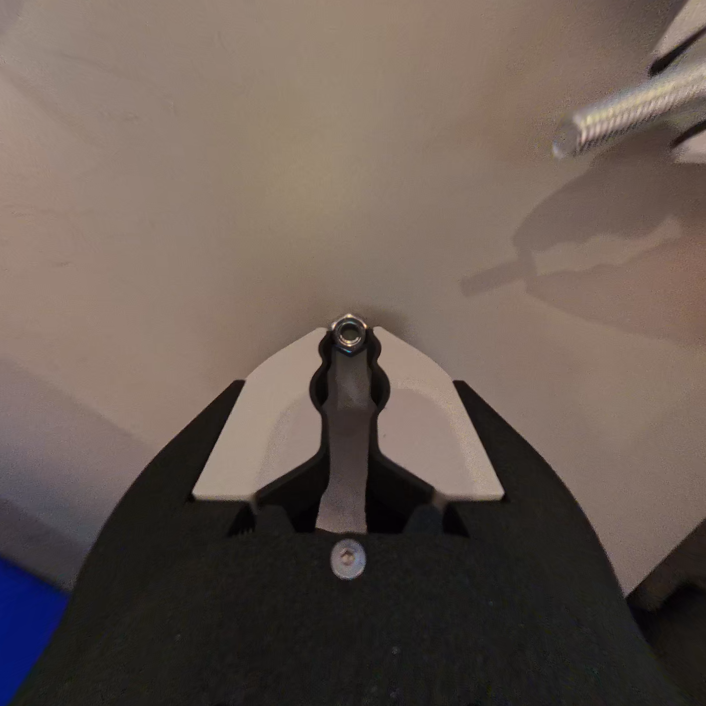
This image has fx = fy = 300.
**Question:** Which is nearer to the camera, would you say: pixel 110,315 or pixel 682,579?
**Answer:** pixel 110,315

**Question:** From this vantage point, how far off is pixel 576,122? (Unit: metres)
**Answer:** 0.067

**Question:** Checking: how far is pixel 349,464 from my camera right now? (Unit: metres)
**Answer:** 0.157

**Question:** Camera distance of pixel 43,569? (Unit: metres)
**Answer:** 0.153

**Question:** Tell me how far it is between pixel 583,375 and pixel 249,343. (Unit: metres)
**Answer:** 0.175

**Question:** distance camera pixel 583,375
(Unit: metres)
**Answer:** 0.158

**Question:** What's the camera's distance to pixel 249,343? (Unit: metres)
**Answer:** 0.146

